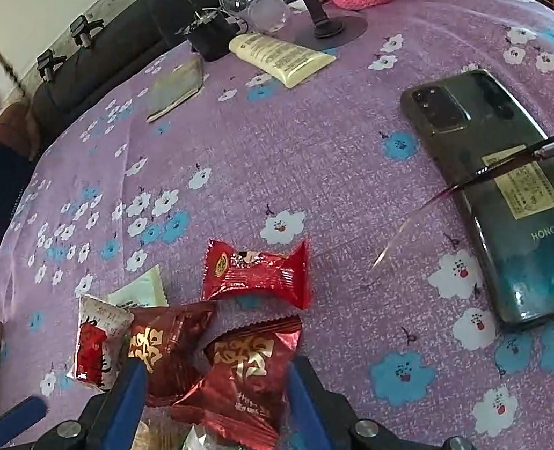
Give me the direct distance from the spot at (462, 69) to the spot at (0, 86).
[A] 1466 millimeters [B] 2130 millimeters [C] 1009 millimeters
[B]
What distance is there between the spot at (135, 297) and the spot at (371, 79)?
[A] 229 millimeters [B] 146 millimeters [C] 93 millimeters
[A]
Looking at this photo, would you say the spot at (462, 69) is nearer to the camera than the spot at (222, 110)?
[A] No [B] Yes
[B]
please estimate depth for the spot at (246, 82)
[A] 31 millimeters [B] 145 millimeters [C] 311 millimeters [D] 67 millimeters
[C]
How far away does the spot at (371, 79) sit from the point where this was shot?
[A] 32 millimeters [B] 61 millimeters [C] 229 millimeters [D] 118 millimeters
[C]
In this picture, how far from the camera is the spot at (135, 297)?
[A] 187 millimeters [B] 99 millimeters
[A]
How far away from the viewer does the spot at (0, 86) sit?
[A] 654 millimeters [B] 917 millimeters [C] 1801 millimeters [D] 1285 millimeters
[D]
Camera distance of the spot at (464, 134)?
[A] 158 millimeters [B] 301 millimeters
[A]
